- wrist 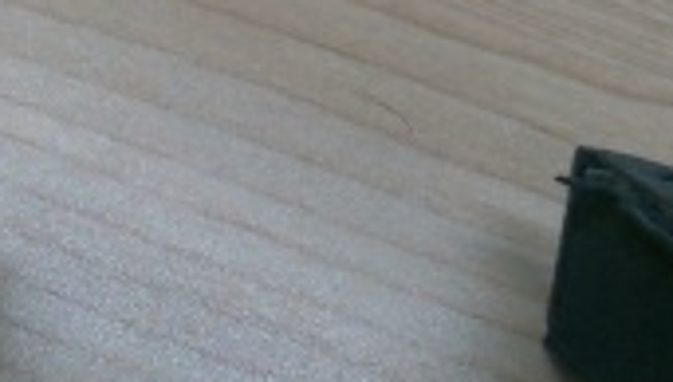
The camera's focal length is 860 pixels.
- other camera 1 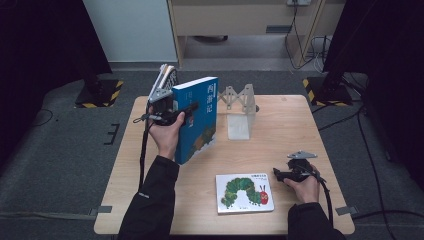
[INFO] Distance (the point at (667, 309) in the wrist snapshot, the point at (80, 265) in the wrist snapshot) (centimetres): 6
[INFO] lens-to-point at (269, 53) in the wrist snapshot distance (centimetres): 12
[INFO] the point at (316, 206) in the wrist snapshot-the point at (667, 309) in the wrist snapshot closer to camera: point at (667, 309) in the wrist snapshot
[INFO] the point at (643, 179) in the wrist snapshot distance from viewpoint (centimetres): 8
